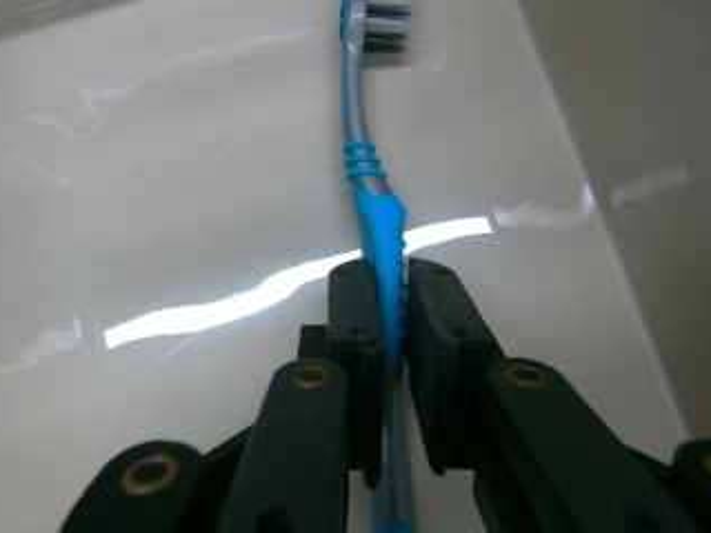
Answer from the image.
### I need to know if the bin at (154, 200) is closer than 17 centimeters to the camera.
Yes

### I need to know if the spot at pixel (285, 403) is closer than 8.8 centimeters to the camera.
Yes

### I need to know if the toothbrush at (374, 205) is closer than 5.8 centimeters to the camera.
No

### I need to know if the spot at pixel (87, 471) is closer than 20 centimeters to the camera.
Yes

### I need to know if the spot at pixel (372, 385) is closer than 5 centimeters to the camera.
No

